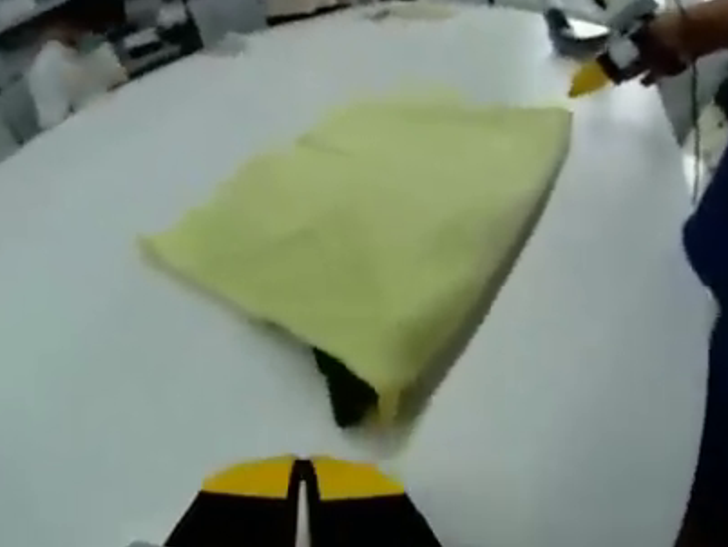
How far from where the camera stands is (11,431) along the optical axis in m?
0.138

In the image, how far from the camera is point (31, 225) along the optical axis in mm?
312

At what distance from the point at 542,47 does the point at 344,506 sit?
0.908 metres

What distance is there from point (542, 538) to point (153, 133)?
1.877ft

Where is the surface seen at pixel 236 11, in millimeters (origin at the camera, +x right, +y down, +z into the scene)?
(-711, -1646, 1893)

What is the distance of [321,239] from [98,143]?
0.485m

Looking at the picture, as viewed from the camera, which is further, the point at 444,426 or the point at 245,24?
the point at 245,24

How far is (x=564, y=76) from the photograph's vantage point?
0.508 metres

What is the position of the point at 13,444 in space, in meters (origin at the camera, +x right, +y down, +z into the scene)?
(-0.194, 0.099, 0.133)

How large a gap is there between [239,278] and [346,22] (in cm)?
112.5

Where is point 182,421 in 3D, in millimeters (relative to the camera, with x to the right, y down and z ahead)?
(-82, 69, 154)

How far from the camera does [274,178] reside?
29.6cm

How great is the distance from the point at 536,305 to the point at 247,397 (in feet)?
0.505

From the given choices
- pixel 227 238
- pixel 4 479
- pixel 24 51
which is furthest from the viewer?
pixel 24 51

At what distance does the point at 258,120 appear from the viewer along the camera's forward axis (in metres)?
0.410

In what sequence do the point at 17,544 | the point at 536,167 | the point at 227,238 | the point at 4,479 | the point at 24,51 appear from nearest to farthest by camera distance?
the point at 17,544
the point at 4,479
the point at 227,238
the point at 536,167
the point at 24,51

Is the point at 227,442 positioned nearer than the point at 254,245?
Yes

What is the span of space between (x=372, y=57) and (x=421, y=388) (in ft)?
2.000

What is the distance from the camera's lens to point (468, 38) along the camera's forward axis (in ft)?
2.347

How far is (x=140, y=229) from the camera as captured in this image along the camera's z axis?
27.2cm

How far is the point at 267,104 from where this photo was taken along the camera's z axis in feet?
1.481

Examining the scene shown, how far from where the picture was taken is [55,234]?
286mm

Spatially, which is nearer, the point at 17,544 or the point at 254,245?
the point at 17,544
